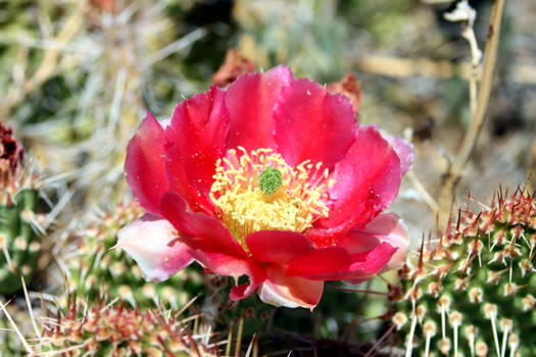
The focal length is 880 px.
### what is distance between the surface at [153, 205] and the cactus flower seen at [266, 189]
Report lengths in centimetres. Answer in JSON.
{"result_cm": 3.1}

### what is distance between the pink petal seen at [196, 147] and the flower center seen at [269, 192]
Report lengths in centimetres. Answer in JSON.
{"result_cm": 2.0}

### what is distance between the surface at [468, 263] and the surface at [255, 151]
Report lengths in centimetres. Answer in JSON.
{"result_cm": 5.9}

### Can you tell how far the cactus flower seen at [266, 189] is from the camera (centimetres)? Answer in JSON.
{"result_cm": 21.1}

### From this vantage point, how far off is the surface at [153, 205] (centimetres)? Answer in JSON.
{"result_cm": 19.3}

